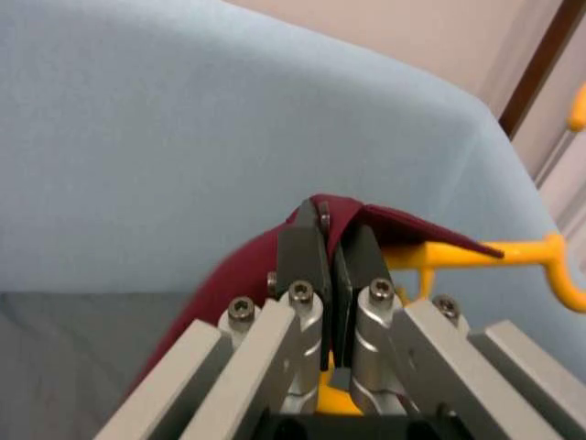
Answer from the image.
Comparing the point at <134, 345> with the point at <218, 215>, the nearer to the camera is the point at <134, 345>.
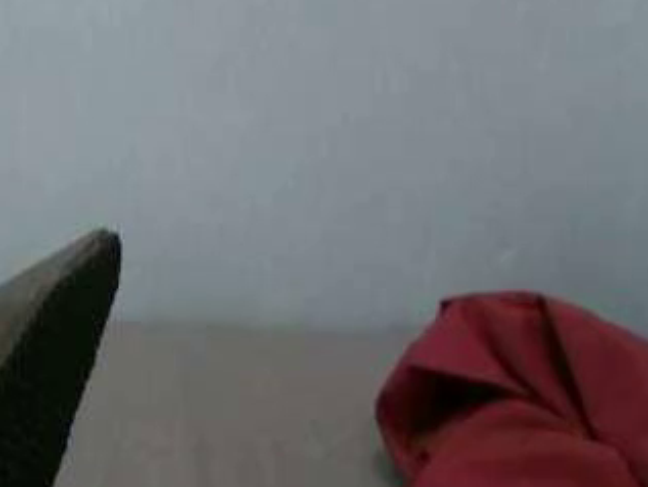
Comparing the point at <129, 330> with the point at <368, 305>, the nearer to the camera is the point at <129, 330>.
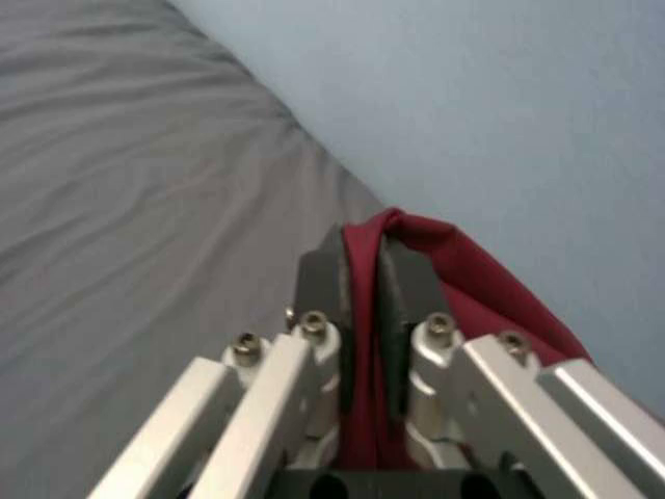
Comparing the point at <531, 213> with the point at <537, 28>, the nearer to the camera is the point at <537, 28>.
